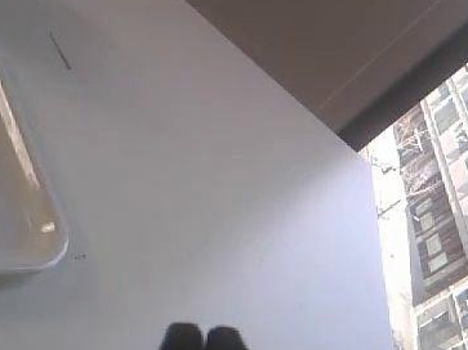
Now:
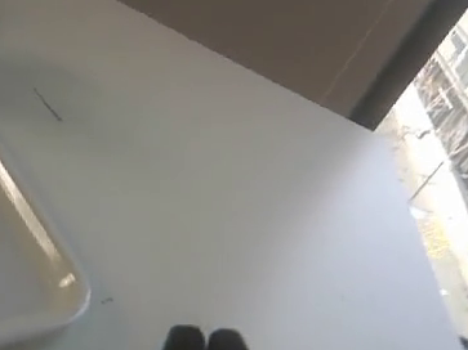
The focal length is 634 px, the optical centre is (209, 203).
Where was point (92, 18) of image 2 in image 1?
out of view
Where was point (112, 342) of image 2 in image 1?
[79, 297]
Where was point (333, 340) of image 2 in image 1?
[283, 342]
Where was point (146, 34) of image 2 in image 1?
[165, 4]
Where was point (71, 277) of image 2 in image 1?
[52, 225]
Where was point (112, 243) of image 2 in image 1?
[96, 202]
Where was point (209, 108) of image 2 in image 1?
[211, 93]
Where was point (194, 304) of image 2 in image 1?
[162, 278]
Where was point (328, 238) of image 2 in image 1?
[297, 245]
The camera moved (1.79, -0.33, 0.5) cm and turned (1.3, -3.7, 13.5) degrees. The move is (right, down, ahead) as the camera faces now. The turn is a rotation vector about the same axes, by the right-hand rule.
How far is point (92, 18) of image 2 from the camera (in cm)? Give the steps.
Same point in image 1: out of view, so can't triangulate
Depth: about 63.5 cm
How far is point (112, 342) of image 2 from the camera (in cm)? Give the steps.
Same point in image 1: (79, 297)
Lens distortion: small
Without the rotation = (79, 297) rotated by (-1.3, 3.7, -13.5) degrees = (147, 333)
Shift in x = 147 - 112 = 35 px
Pixels from centre = 147 - 209 = -62 px
Depth = (focal length * move right - pixels from centre * move ahead) / shift = (634 * 1.79 - (-62) * 0.5) / 35 = (1134.86 - (-31)) / 35 = 1165.86 / 35 = 33.3 cm
